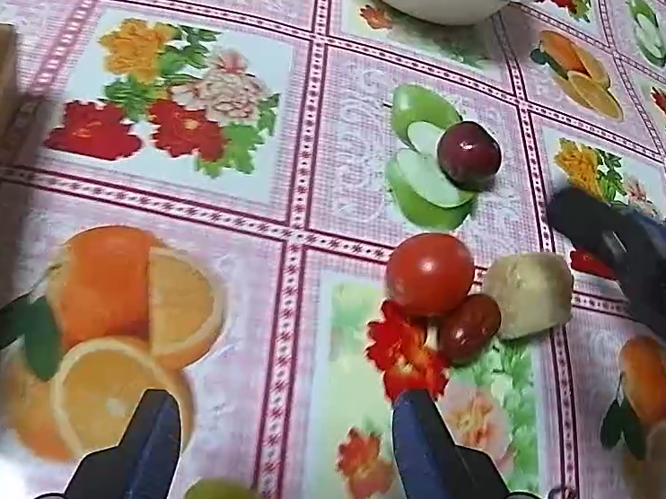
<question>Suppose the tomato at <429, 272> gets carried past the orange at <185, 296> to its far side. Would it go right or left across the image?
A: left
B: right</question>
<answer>A</answer>
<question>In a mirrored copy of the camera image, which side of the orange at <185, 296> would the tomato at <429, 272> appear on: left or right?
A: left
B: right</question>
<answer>A</answer>
